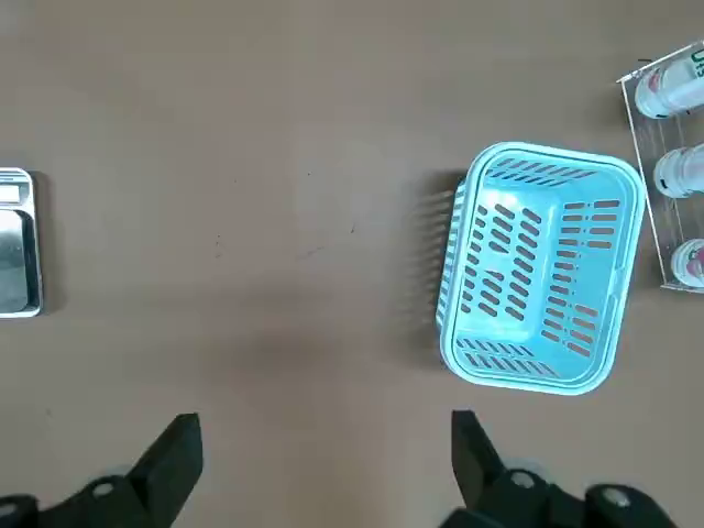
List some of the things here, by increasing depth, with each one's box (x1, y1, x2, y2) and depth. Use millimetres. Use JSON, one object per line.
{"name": "white plastic bottle", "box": [635, 47, 704, 119], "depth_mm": 533}
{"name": "white plastic bottle", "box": [653, 144, 704, 198], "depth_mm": 566}
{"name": "silver metal tray", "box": [0, 168, 43, 318], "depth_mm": 586}
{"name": "light blue plastic basket", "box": [436, 143, 645, 395], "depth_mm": 617}
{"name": "silver metal tray", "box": [619, 41, 704, 293], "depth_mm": 624}

